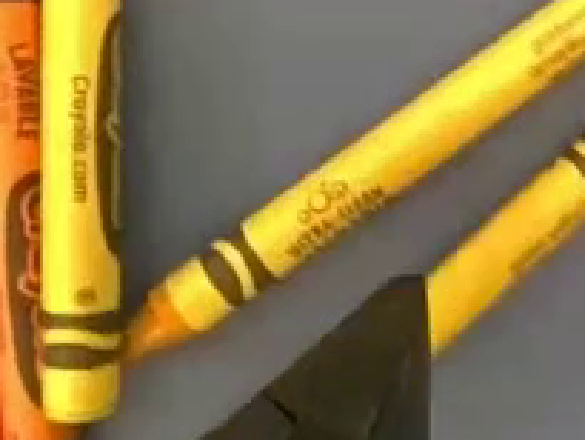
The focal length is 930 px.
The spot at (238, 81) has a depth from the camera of 0.117 m.
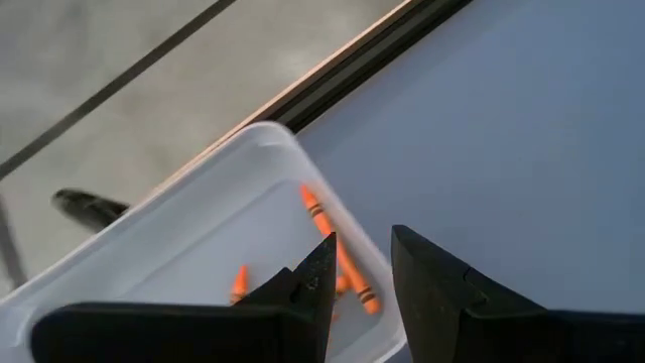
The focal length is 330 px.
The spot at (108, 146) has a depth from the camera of 1.353 m.
